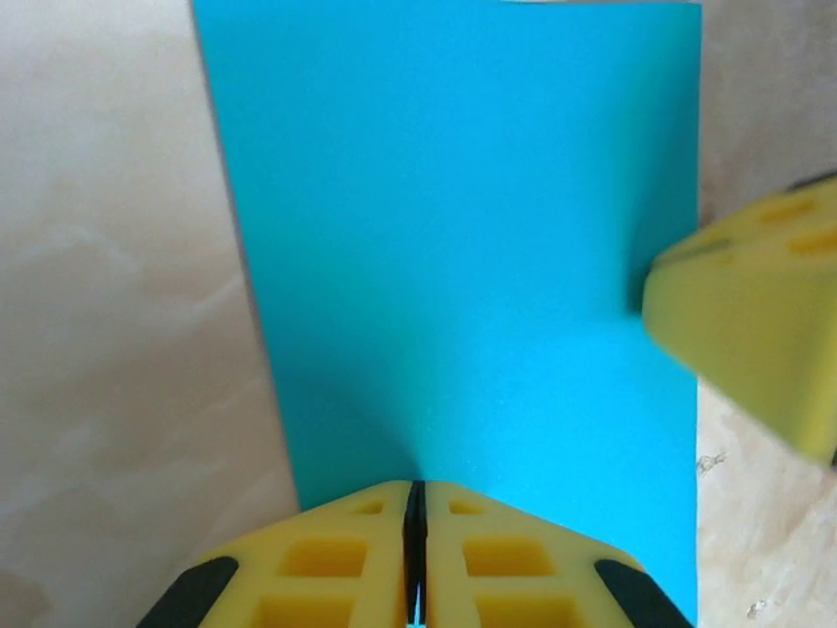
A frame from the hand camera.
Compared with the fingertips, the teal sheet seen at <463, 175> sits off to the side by 0.8 centimeters right.
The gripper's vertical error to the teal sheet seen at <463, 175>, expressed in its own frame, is 5.5 centimeters up.
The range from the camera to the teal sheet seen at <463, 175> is 8.6 centimeters.
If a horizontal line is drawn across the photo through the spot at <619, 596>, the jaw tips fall above it.
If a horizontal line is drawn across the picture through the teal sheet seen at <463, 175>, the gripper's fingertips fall below it.
